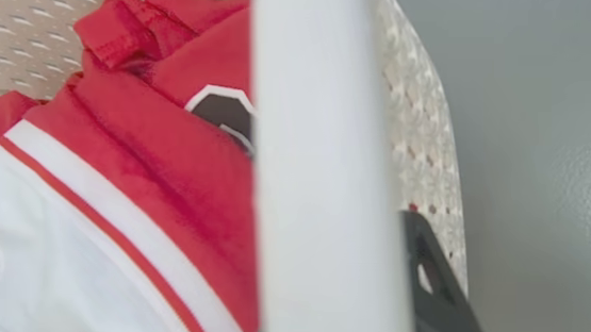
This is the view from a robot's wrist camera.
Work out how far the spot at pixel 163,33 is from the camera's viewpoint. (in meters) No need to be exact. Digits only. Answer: 0.19
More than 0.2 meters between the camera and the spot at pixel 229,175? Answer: No.
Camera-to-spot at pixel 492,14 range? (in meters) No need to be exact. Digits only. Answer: 0.24
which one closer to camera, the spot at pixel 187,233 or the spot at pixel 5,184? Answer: spot at pixel 187,233
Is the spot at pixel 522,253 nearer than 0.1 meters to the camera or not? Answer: No.
